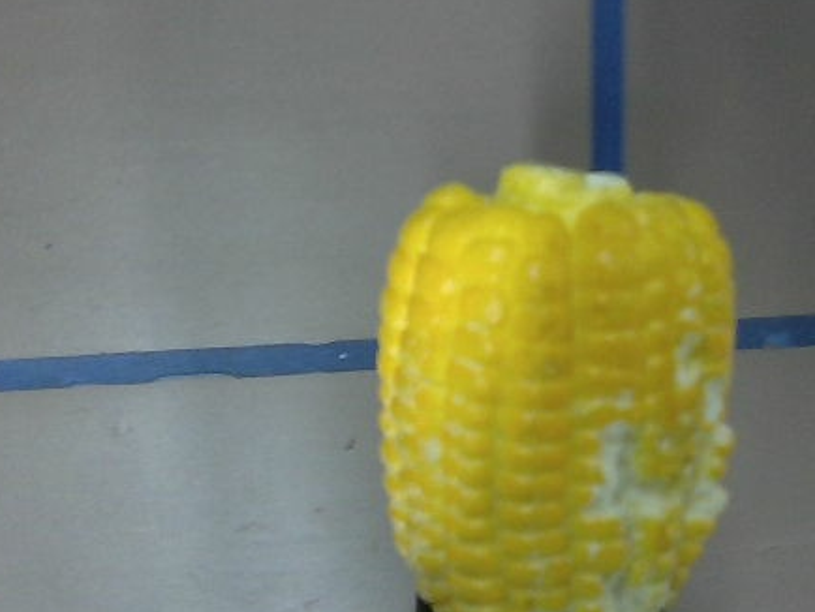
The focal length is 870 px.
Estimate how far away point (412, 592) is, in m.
0.316
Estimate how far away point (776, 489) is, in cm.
32.0
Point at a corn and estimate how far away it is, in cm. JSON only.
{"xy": [556, 325], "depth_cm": 14.3}
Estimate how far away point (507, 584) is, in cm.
15.2
